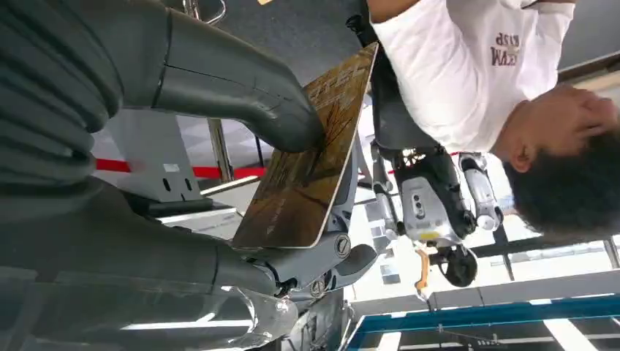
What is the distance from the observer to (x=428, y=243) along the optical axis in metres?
1.755

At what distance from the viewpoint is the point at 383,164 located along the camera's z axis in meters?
2.035

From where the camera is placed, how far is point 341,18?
81.22 inches

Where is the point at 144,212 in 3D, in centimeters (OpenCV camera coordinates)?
(-49.0, 10.2, 92.8)

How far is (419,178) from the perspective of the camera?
5.758ft

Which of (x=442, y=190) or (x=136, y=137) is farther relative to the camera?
(x=442, y=190)

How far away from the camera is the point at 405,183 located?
5.948 feet

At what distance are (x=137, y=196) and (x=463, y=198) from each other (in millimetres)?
1590

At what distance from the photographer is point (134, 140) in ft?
3.411

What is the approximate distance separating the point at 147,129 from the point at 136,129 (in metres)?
0.040

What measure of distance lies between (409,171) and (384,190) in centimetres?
22.6

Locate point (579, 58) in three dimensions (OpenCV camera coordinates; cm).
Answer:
(179.5, -79.4, 209.0)

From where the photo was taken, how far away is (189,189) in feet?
3.741

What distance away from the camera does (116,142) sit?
1069mm

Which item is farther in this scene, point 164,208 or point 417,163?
point 417,163

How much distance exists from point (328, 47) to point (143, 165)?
1.821m
